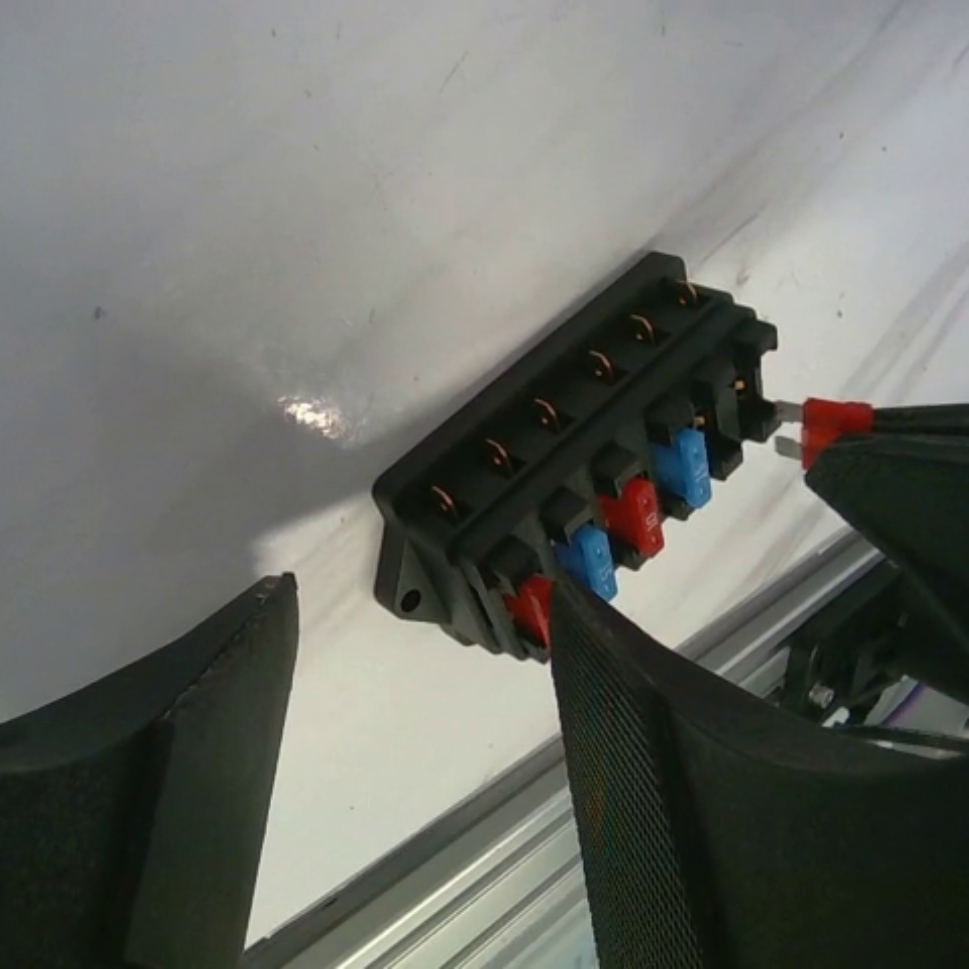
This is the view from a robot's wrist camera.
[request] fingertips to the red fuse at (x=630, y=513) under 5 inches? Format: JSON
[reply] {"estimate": true}
